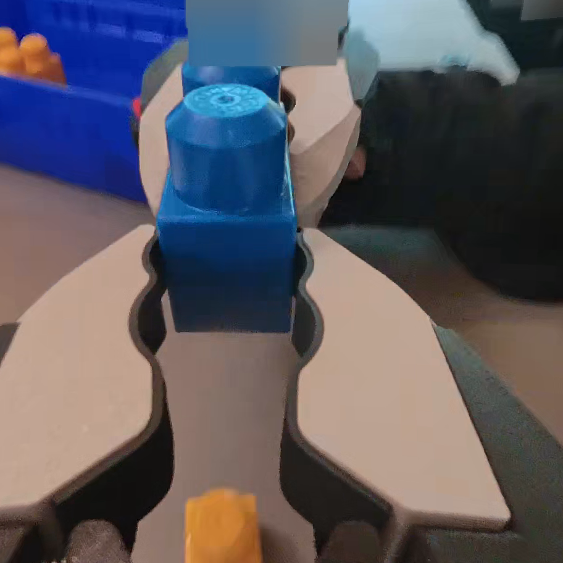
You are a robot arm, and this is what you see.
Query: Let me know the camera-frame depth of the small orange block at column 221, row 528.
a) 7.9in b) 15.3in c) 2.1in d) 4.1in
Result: a
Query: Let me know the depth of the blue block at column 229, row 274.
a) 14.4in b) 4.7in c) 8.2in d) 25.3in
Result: b
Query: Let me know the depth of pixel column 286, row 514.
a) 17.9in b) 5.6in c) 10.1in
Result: c
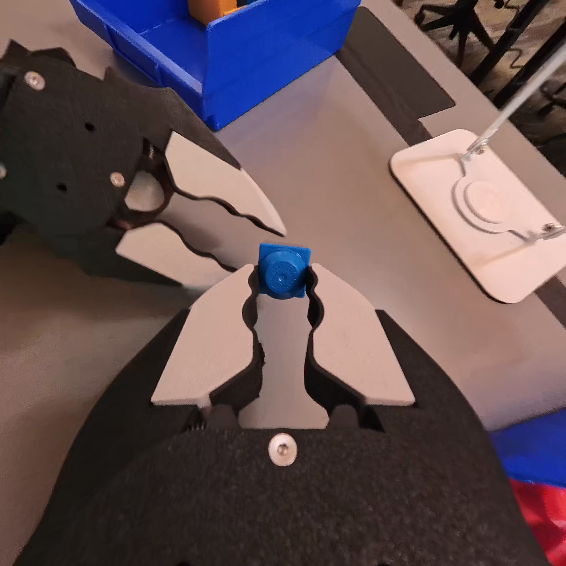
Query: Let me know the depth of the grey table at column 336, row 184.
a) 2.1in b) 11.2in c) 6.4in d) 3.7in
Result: b
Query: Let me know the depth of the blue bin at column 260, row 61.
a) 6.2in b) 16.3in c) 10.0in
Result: c
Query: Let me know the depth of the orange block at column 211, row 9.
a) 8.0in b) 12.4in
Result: b
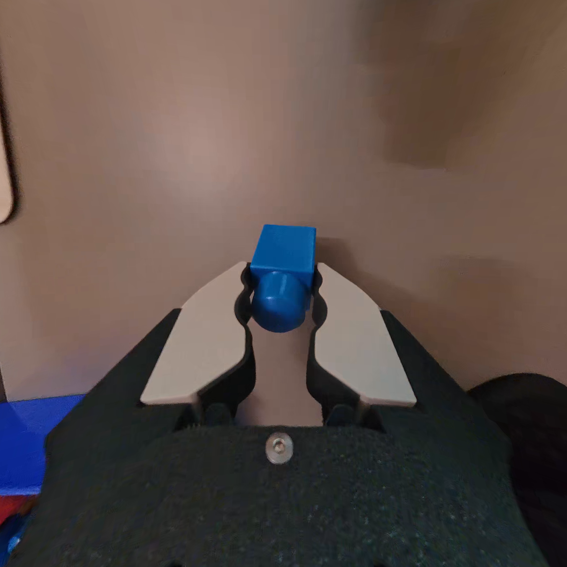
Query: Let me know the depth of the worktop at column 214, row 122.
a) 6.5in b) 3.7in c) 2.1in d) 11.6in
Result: a
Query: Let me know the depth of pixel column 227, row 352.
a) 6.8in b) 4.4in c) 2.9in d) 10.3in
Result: c
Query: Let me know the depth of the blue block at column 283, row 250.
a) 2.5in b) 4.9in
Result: b
